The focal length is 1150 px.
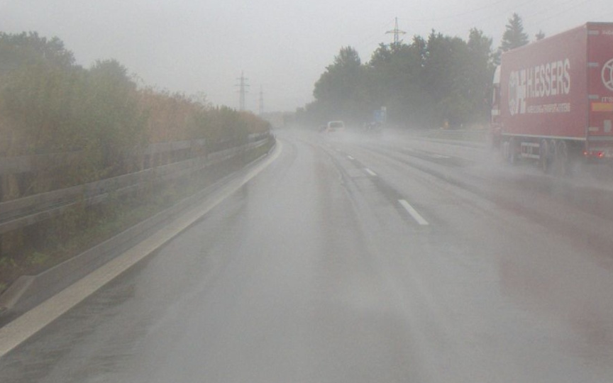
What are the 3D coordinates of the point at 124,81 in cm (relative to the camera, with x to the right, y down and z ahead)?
(-291, -169, 1841)

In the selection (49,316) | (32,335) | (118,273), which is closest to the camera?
(32,335)

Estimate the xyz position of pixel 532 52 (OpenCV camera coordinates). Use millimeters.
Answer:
(5681, -3316, 28444)

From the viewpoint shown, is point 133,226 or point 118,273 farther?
point 133,226

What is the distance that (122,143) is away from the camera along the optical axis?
16832 mm

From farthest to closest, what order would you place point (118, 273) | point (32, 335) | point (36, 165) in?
point (36, 165)
point (118, 273)
point (32, 335)

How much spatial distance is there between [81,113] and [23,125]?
2.14 metres

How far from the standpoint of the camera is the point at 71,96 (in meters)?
14.4

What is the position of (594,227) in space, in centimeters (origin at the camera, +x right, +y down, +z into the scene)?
(721, 85, 2849)

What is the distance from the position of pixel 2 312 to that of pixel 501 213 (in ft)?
67.1

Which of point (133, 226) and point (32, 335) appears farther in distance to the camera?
point (133, 226)

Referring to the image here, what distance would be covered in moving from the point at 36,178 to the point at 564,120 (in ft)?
57.8

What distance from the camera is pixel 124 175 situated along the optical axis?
58.9ft

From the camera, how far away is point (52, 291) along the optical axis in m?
10.8

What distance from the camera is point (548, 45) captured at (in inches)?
1119

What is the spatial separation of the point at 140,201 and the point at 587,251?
45.7ft

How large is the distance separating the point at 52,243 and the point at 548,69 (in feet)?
56.2

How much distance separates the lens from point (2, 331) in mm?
8687

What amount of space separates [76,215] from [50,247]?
0.51m

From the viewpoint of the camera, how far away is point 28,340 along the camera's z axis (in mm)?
8366

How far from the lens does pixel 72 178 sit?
14648 millimetres

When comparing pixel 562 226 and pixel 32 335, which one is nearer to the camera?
pixel 32 335

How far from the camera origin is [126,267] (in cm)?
1263
